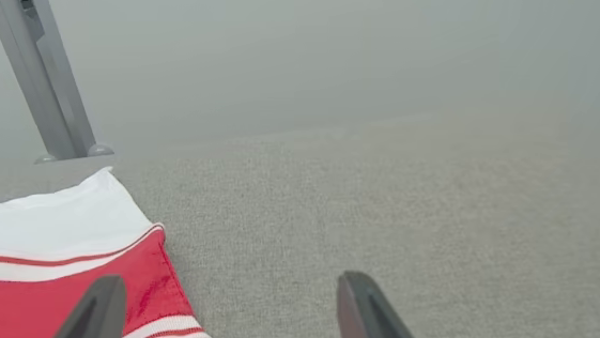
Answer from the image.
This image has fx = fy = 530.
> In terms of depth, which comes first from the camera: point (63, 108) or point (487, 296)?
point (487, 296)
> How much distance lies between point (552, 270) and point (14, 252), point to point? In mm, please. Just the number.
290
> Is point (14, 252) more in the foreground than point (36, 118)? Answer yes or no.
yes
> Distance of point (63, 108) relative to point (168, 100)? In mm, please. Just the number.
146
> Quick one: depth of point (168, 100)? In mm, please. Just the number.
706
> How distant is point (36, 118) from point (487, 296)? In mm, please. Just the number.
639
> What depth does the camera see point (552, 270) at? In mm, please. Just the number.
274
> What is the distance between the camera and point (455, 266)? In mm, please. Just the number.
277
